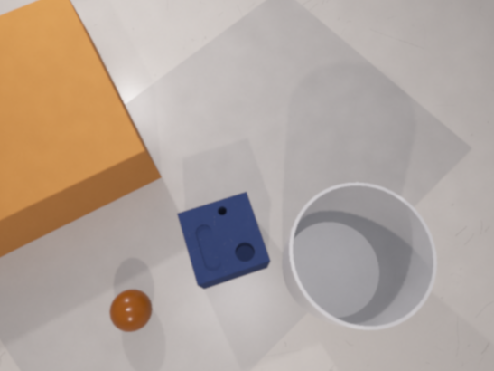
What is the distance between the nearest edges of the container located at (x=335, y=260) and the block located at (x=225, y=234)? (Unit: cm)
1.2 centimeters
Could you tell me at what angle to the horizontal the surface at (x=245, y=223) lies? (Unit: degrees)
0°
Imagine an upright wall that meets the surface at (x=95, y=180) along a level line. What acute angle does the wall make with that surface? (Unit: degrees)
1°
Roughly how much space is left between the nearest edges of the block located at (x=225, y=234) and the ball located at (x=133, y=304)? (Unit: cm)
5.5 centimeters
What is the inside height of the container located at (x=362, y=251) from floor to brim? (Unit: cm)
11.6 centimeters
